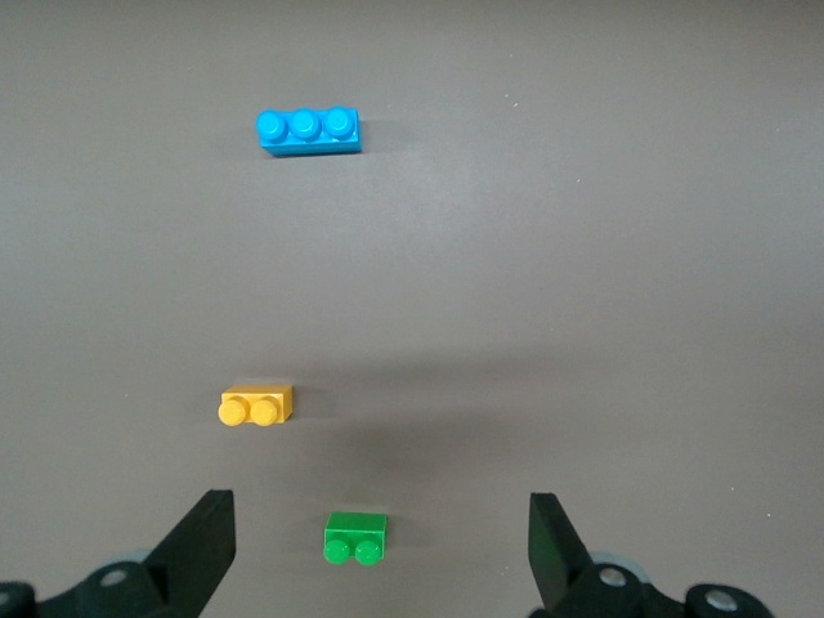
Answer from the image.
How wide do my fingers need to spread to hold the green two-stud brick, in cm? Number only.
6.2

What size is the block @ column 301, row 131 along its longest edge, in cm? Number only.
9.2

